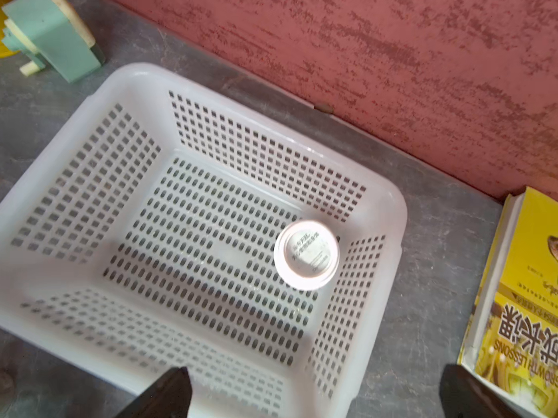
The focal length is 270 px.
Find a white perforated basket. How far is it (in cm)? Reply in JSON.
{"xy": [118, 263], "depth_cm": 33.3}
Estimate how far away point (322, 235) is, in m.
0.295
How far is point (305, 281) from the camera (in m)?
0.277
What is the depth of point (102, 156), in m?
0.293
